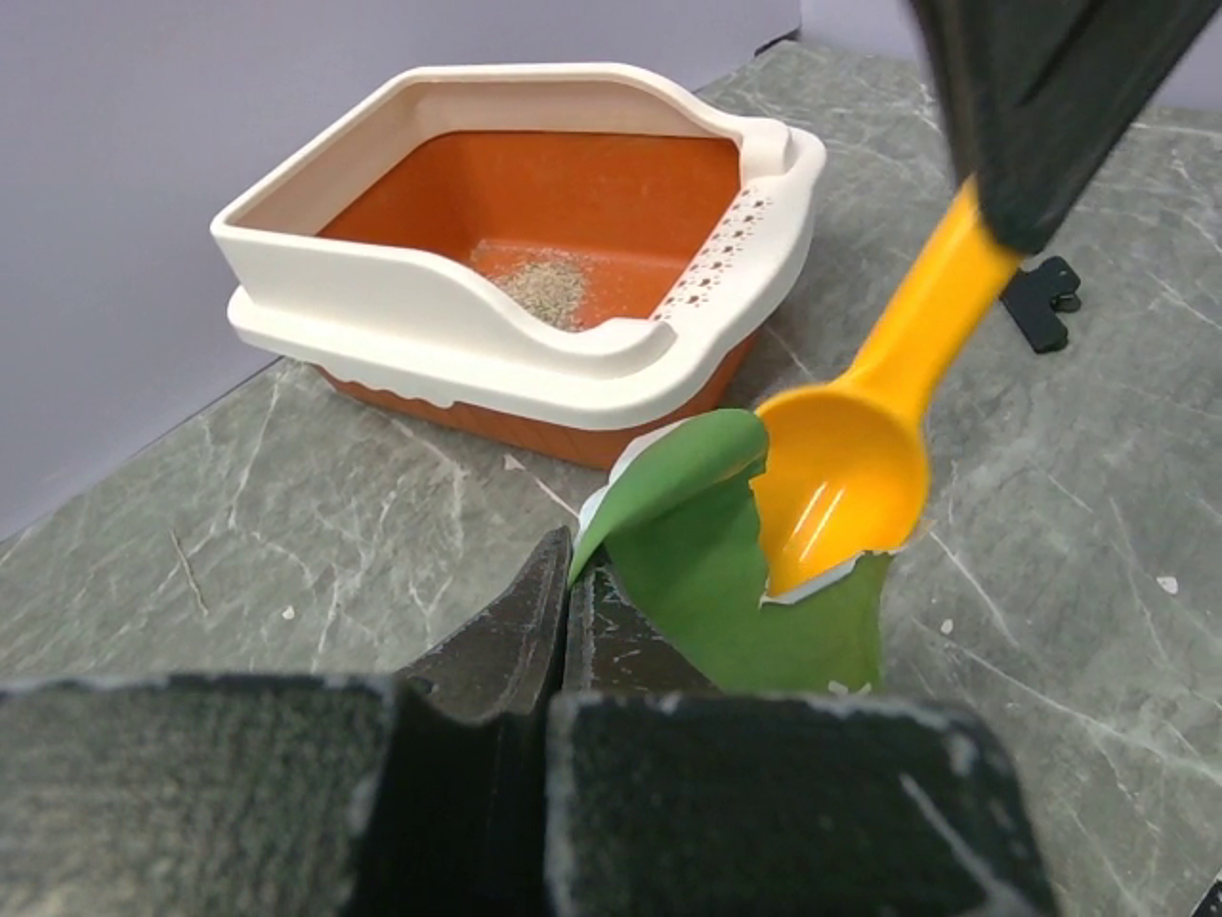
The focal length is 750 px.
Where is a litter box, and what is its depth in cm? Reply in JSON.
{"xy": [587, 186], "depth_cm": 61.6}
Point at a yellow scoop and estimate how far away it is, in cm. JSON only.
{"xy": [842, 491], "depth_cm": 22.6}
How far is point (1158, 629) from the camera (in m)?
0.35
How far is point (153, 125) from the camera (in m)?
0.56
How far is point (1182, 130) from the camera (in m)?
0.58
